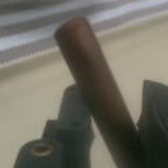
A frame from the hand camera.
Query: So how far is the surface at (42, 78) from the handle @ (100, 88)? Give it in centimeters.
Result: 12.4 cm
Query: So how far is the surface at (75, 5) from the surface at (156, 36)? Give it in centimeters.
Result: 8.9 cm
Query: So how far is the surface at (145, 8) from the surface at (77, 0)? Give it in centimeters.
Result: 8.8 cm
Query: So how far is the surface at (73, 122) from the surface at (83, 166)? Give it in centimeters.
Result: 1.2 cm
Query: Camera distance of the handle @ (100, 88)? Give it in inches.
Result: 3.2 in
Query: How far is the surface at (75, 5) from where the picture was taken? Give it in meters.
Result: 0.274 m
